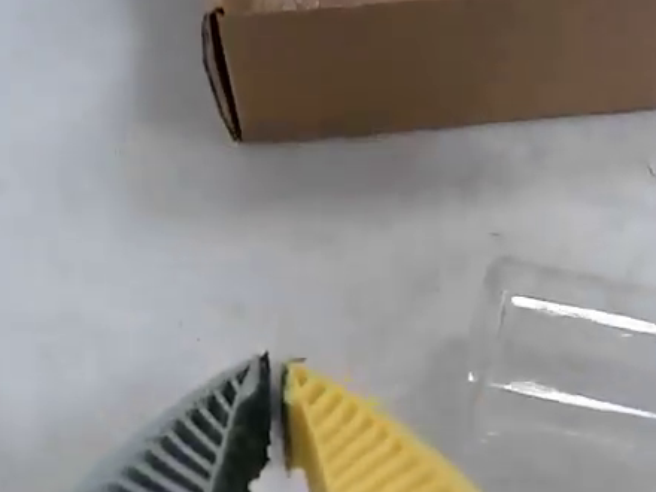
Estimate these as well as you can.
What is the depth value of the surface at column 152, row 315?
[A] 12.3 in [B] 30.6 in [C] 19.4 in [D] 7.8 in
[D]
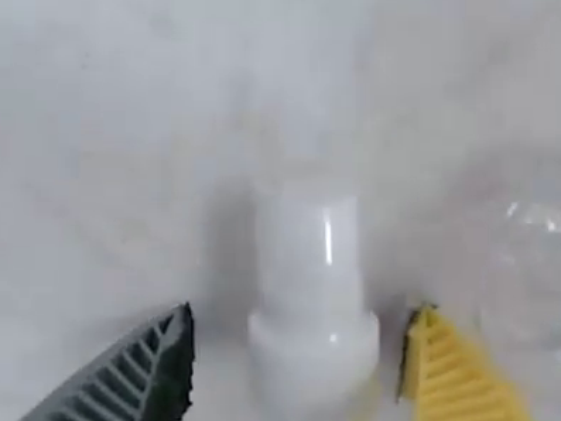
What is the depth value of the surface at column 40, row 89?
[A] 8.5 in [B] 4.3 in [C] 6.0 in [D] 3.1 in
[B]
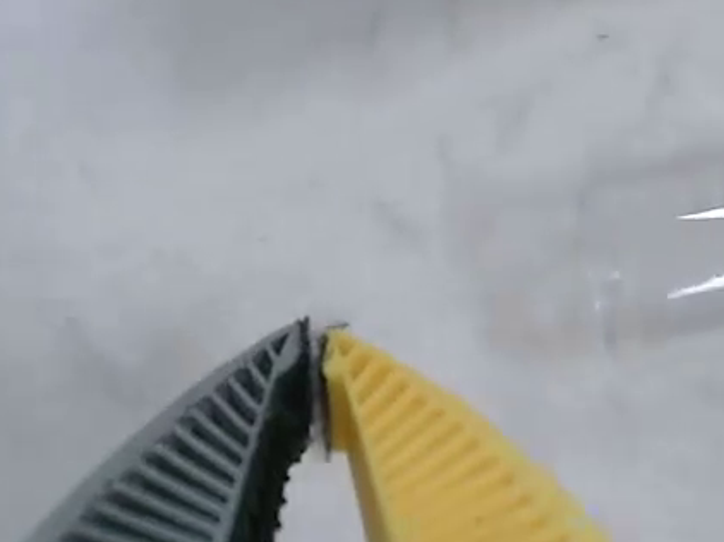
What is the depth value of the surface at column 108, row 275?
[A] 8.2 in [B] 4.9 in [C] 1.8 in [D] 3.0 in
[A]
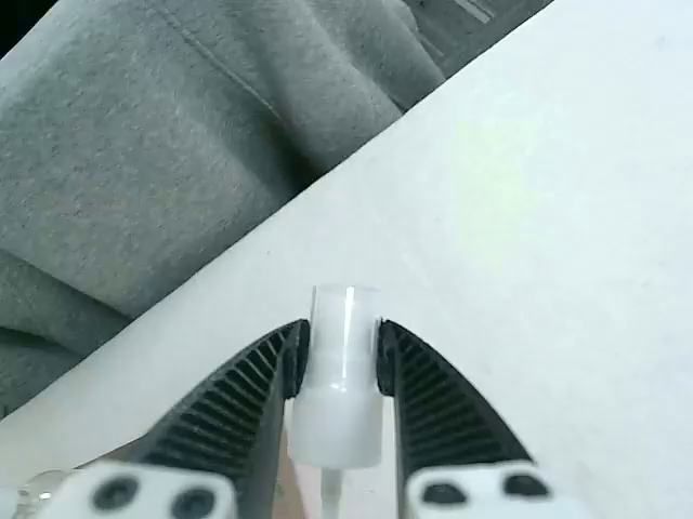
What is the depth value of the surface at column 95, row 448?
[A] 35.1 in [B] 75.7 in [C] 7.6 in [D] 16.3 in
[D]
